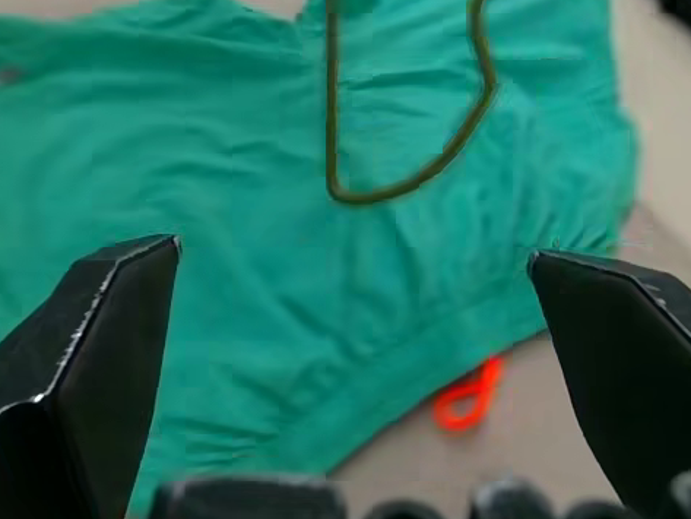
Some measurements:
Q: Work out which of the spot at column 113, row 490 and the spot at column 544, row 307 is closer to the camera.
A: spot at column 113, row 490
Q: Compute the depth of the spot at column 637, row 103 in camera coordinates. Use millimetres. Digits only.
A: 397
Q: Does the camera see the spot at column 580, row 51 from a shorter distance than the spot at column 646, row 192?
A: No.
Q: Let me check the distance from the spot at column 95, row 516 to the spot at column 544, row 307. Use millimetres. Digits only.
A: 77
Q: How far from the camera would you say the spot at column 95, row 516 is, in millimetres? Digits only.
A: 66
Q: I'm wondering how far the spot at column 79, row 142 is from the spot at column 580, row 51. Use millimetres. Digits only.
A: 336
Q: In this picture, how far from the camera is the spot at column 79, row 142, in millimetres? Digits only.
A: 320
